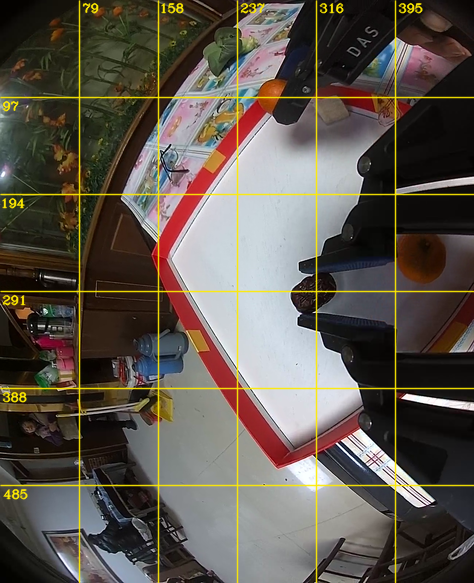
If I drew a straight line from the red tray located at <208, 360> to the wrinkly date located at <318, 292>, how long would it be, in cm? Around 11.2 cm.
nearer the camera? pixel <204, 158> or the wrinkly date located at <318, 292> The wrinkly date located at <318, 292>.
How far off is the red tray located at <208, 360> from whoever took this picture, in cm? Around 18.0 cm.
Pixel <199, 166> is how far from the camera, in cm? Around 28.7 cm.
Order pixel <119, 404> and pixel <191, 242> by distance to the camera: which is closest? Pixel <191, 242>.
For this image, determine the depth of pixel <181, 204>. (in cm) Around 23.6 cm.
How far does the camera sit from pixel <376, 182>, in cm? Around 6.1 cm.
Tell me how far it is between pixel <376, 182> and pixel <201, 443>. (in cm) Around 178.8 cm.
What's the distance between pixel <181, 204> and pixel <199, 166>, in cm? Around 9.9 cm.
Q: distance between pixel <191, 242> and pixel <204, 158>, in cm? Around 14.2 cm.
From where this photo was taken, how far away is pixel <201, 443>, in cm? Around 137.9 cm.
